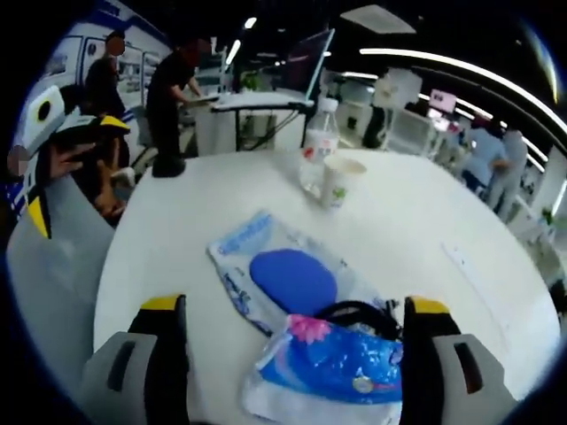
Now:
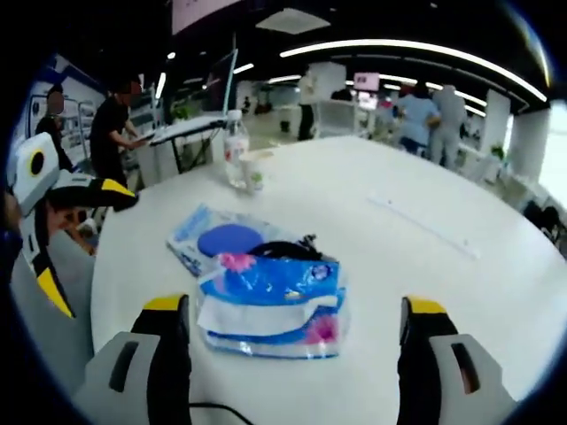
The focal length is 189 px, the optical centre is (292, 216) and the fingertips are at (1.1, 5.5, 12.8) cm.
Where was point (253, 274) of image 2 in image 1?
[324, 349]
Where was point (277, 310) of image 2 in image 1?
[345, 408]
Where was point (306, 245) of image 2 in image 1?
[388, 315]
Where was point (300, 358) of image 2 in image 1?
out of view
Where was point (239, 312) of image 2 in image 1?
[299, 402]
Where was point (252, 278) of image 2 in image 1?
[322, 354]
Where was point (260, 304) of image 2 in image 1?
[325, 395]
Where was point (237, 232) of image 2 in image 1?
[305, 266]
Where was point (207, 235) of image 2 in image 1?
[265, 259]
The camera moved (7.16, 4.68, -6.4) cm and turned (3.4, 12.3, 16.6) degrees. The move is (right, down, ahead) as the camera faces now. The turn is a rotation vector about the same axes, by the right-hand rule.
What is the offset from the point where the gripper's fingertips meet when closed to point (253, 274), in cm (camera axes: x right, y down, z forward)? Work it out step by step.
Same point in image 1: (324, 349)
Lens distortion: too large to triangulate
Estimated depth ~ 18.4 cm
Right of the camera ~ -3.9 cm
Down from the camera ~ 6.0 cm
From the fingertips = (right, down, depth) - fingertips = (-3.9, 6.0, 18.4) - (1.1, 5.5, 12.8) = (-5.0, 0.5, 5.6) cm
Between the fingers? no
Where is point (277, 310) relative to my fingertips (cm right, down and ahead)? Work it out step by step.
Same point in image 1: (345, 408)
Lens distortion: too large to triangulate
Estimated depth ~ 13.8 cm
Right of the camera ~ -1.2 cm
Down from the camera ~ 7.6 cm
From the fingertips = (right, down, depth) - fingertips = (-1.2, 7.6, 13.8) - (1.1, 5.5, 12.8) = (-2.3, 2.1, 1.0) cm
Between the fingers? no
